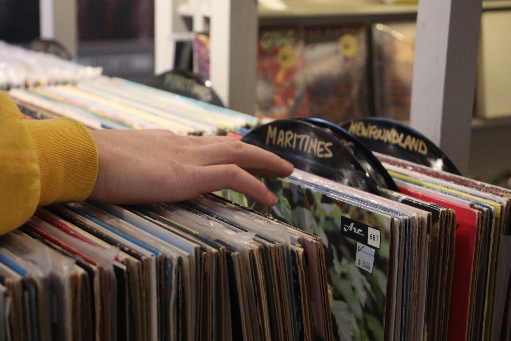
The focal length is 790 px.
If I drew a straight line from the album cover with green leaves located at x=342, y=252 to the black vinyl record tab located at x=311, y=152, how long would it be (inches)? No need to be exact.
~7 in
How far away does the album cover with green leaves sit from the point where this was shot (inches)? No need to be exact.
~39 in
